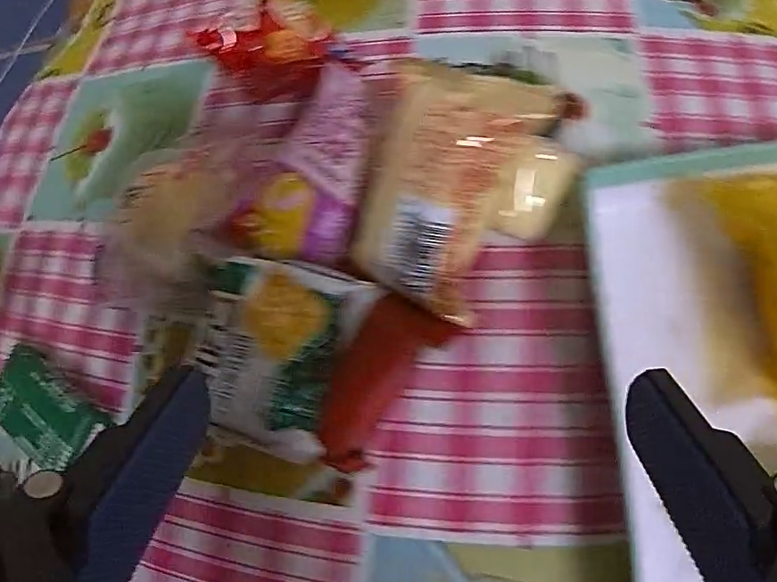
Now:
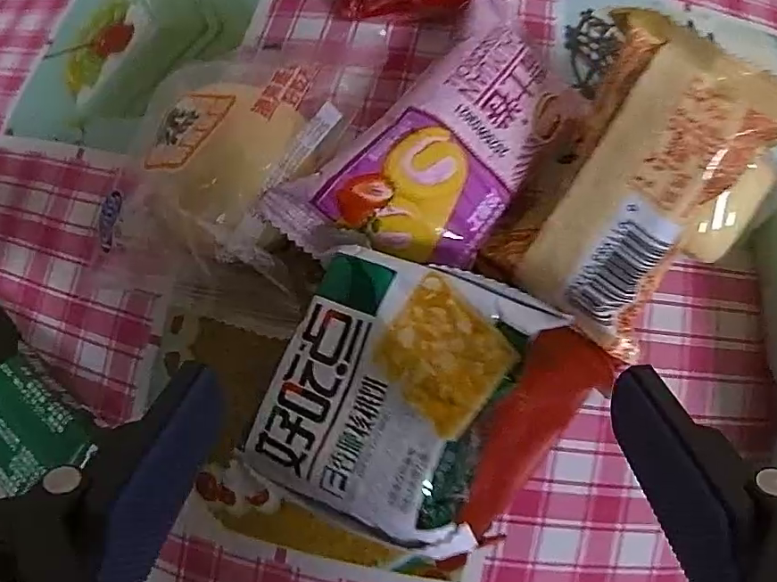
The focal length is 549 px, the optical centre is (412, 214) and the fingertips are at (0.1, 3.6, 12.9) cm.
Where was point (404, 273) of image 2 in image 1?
[260, 267]
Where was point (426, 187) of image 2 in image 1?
[285, 212]
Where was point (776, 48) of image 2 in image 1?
[615, 49]
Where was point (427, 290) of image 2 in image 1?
[278, 276]
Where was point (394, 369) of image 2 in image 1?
[253, 327]
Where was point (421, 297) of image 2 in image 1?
[274, 281]
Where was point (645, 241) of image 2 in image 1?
[423, 225]
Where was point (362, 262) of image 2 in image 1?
[238, 264]
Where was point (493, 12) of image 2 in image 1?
[336, 82]
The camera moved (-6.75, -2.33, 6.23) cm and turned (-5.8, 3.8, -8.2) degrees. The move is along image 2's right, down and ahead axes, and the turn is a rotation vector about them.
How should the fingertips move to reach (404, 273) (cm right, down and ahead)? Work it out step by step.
Same point in image 1: (260, 267)
Lens distortion: small
Without the rotation = (260, 267) rotated by (5.8, -3.8, 8.2) degrees = (218, 187)
Shift in x = 218 - 404 = -186 px
Pixels from centre = 218 - 412 = -194 px
Depth = (focal length × move right - pixels from centre × move ahead) / shift = (549 × (-6.75) - (-194) × 6.23) / (-186) = (-3705.75 - (-1208.62)) / (-186) = -2497.13 / (-186) = 13.4 cm
Right of the camera = (x - centre x) × depth / focal length = (404 - 412) × 13.4 / 549 = -0.2 cm
Down from the camera = (y - centre y) × depth / focal length = (273 - 214) × 13.4 / 549 = 1.4 cm
Offset = (right, down, depth) - fingertips = (-0.2, 1.4, 13.4) - (0.1, 3.6, 12.9) = (-0.3, -2.2, 0.5) cm
Would the fingertips close on that exact spot? no
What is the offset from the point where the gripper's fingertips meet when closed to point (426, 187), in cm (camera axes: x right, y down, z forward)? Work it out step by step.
Same point in image 1: (285, 212)
Lens distortion: small
Without the rotation = (285, 212) rotated by (5.8, -3.8, 8.2) degrees = (251, 135)
Shift in x = 251 - 426 = -175 px
Pixels from centre = 251 - 412 = -161 px
Depth = (focal length × move right - pixels from centre × move ahead) / shift = (549 × (-6.75) - (-161) × 6.23) / (-175) = (-3705.75 - (-1003.03)) / (-175) = -2702.72 / (-175) = 15.4 cm
Right of the camera = (x - centre x) × depth / focal length = (426 - 412) × 15.4 / 549 = 0.4 cm
Down from the camera = (y - centre y) × depth / focal length = (187 - 214) × 15.4 / 549 = -0.8 cm
Offset = (right, down, depth) - fingertips = (0.4, -0.8, 15.4) - (0.1, 3.6, 12.9) = (0.3, -4.4, 2.5) cm
Would the fingertips close on that exact spot? no
